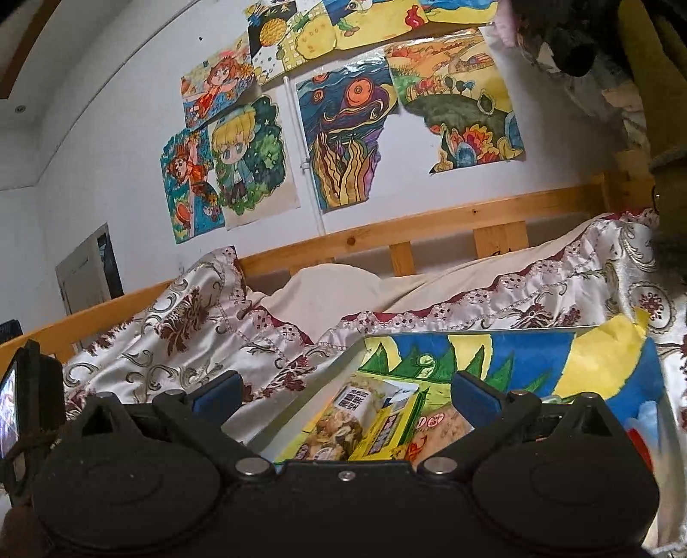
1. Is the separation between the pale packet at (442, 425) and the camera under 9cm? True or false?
False.
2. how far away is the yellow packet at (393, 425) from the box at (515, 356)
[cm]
17.1cm.
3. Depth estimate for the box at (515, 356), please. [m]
0.316m.
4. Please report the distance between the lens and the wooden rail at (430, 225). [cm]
67.2cm.
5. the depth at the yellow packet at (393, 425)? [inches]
9.5in.
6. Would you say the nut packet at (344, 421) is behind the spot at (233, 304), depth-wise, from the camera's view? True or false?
False.
